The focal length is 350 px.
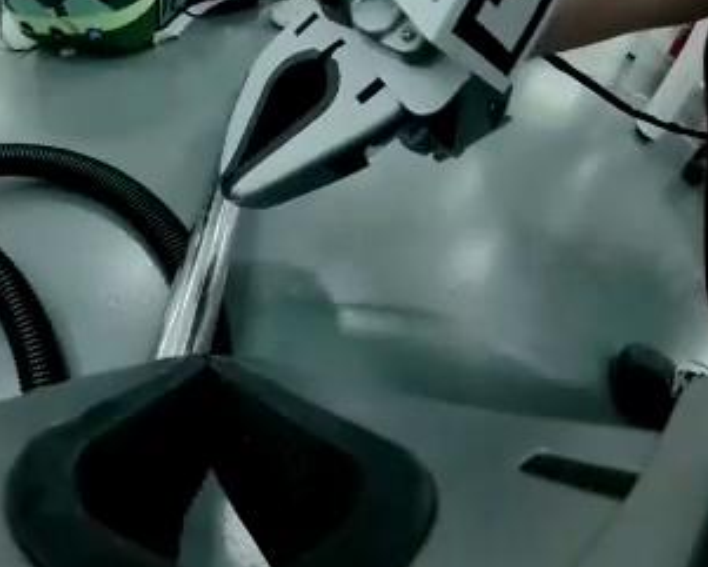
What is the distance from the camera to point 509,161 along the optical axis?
583 mm

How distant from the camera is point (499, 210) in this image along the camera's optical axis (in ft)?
1.67

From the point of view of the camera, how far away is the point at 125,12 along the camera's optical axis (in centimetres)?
33.4

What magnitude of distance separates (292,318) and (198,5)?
2.156 feet

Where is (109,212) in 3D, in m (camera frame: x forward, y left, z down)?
(0.308, 0.252, -0.065)

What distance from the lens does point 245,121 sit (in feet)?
0.57

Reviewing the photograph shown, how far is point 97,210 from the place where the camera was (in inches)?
11.97

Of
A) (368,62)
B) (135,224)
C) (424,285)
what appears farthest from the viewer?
(424,285)

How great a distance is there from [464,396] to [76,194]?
45.2 cm

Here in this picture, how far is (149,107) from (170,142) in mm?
88

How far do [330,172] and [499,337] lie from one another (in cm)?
31.4

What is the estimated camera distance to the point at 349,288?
0.37 m

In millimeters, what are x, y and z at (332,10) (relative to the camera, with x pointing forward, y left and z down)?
(147, 0, -131)

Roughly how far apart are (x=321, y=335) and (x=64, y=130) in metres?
0.42

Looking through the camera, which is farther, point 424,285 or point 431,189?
point 431,189

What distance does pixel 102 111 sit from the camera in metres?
0.36

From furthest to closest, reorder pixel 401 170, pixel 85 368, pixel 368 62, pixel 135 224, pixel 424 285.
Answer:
pixel 401 170 → pixel 424 285 → pixel 135 224 → pixel 85 368 → pixel 368 62

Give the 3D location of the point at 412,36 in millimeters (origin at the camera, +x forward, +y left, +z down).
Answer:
(128, -31, -95)

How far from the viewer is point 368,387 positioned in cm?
33.5

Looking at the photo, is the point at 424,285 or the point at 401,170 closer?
the point at 424,285

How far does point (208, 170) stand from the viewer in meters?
0.38

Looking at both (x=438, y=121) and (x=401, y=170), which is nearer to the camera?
(x=438, y=121)

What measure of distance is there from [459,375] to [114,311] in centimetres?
32.8
